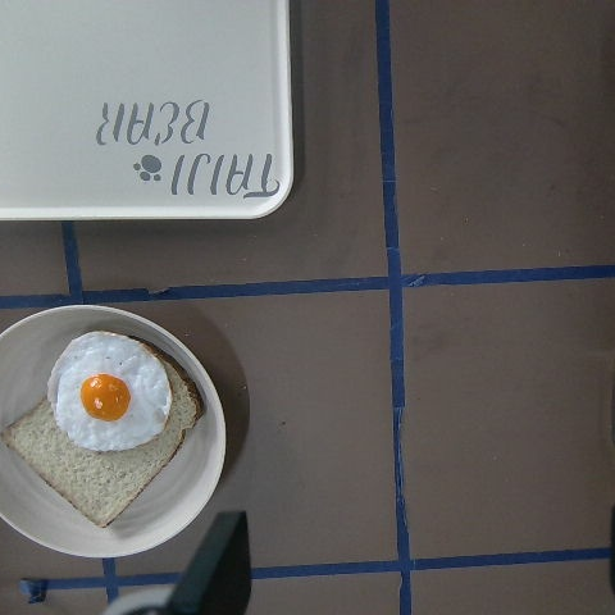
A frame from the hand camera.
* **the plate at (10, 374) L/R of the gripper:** left
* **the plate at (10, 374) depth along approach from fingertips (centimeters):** 29.4
